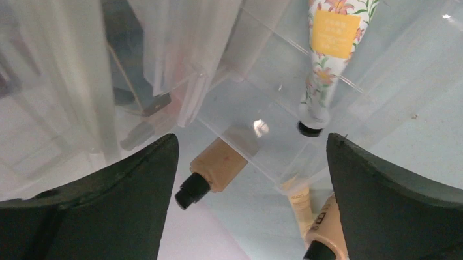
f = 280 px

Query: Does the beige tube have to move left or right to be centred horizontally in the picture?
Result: left
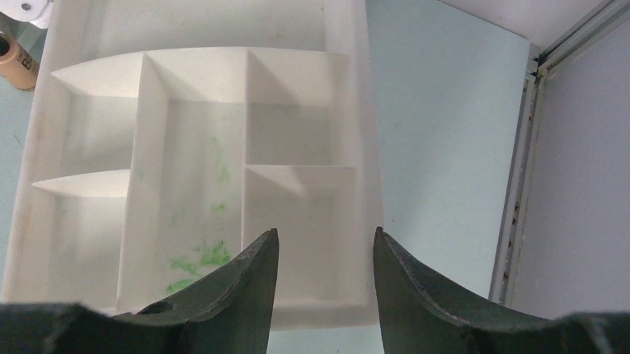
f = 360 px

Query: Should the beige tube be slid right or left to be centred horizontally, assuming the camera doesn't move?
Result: right
